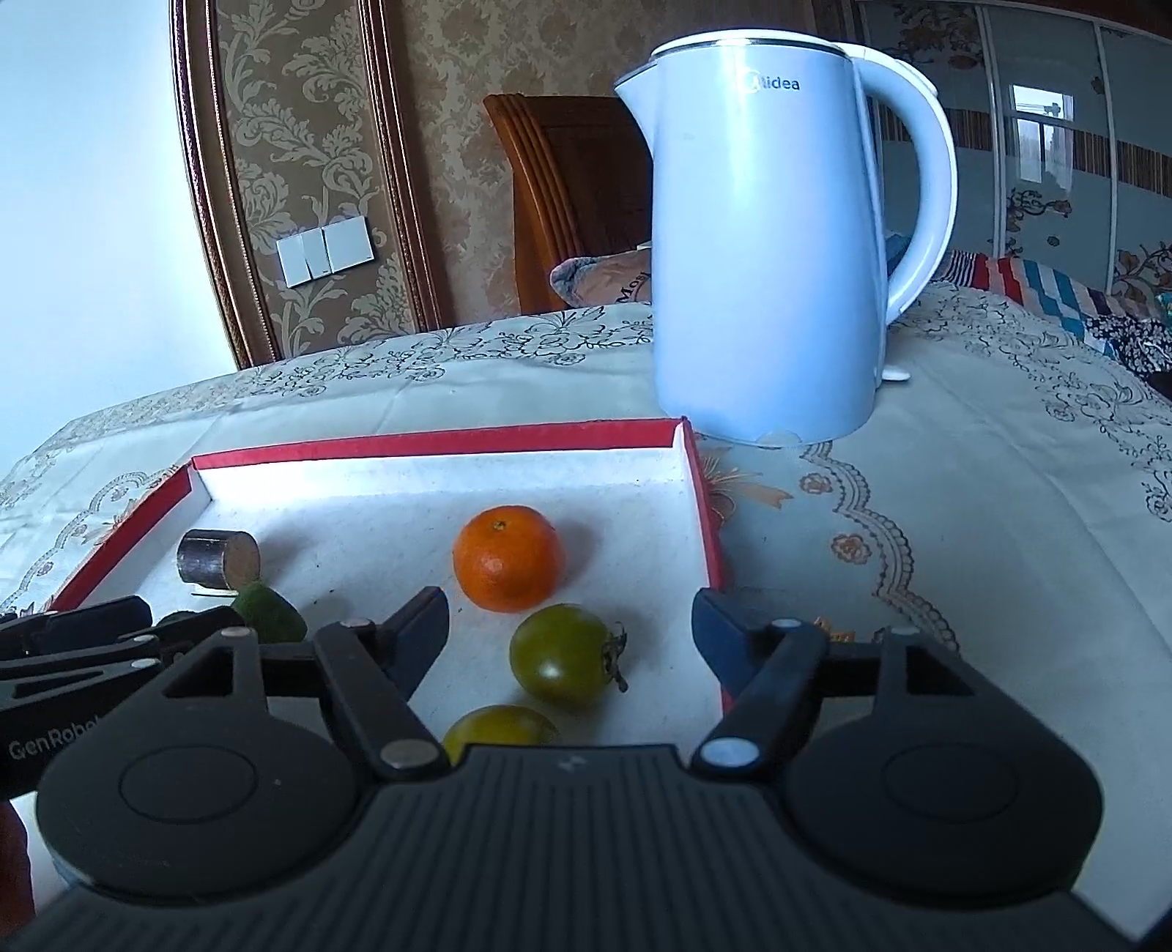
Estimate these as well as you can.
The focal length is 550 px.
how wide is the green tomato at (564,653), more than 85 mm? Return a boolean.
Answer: false
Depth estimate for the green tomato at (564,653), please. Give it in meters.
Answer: 0.155 m
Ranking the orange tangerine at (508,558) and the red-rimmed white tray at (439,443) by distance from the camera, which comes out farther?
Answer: the red-rimmed white tray
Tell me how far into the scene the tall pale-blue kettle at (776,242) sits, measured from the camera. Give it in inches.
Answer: 10.0 in
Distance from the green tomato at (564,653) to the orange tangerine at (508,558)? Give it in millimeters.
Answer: 49 mm
